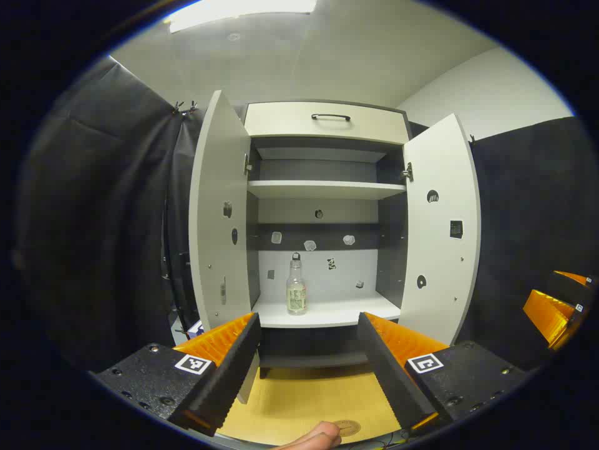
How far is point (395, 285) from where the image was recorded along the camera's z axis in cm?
58.7

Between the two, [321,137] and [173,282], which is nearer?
[321,137]

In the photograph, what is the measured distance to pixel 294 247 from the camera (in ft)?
2.53

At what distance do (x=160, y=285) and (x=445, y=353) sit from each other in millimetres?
985

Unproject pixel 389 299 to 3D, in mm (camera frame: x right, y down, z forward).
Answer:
(322, 308, 625)

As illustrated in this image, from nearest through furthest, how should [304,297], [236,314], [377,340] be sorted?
[377,340] < [236,314] < [304,297]

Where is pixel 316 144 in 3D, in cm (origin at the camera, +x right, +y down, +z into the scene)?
(5.1, -28.6, 57.3)

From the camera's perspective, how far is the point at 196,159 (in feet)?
0.83

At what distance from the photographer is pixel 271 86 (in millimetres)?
1821

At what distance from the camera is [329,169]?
0.78 m

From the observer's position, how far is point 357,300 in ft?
2.24

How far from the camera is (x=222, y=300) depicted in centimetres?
31.8

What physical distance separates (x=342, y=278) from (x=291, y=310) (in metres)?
0.29

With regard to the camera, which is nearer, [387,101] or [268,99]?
[268,99]

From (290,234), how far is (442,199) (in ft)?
1.82

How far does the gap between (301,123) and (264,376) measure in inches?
38.89

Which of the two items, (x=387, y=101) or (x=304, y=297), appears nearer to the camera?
(x=304, y=297)

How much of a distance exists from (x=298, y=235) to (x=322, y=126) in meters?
0.46

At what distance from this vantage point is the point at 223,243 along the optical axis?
347mm

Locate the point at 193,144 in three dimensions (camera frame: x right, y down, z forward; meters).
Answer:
(-0.535, -0.457, 0.819)

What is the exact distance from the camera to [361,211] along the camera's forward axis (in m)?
0.78

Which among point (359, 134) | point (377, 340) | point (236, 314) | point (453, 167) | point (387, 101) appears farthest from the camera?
point (387, 101)

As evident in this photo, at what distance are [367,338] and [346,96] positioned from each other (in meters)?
2.68
